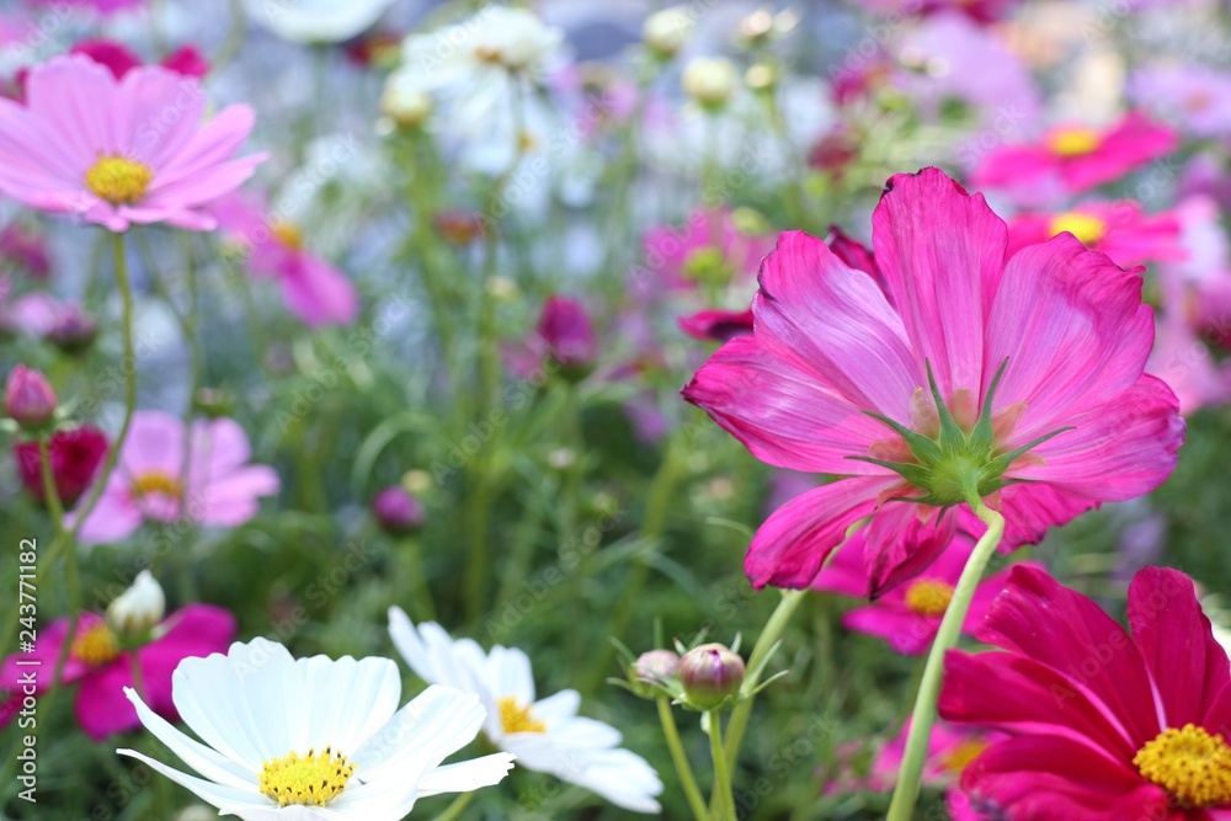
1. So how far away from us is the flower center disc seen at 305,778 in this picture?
Somewhere near 28.6 centimeters.
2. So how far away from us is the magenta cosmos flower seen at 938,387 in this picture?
Somewhere near 28.8 centimeters.
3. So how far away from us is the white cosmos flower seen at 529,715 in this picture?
Somewhere near 36.5 centimeters.
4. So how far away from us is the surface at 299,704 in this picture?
Somewhere near 30.0 centimeters.
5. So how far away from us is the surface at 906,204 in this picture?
Somewhere near 28.2 centimeters.
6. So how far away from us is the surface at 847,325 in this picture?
Somewhere near 28.3 centimeters.
